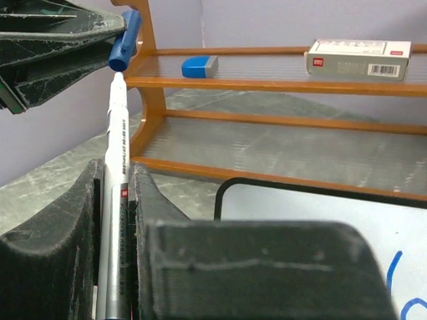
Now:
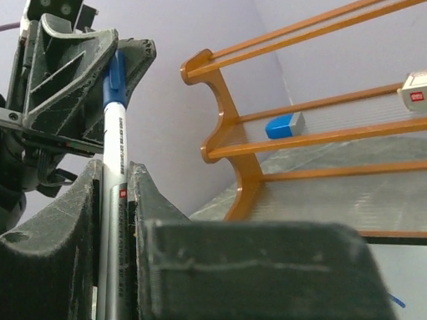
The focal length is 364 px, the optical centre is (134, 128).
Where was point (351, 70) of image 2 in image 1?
[264, 25]
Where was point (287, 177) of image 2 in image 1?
[187, 115]
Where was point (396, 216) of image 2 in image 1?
[271, 162]
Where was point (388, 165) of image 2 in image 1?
[274, 117]
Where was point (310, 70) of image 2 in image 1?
[228, 17]
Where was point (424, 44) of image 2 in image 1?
[330, 15]
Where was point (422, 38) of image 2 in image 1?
[330, 9]
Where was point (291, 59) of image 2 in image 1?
[214, 2]
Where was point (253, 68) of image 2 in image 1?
[177, 2]
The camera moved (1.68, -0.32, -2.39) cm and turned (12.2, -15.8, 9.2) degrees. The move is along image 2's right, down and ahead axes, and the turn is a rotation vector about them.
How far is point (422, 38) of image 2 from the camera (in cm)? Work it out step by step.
In image 1: (330, 9)
Lens distortion: too large to triangulate
Depth ≈ 58.4 cm
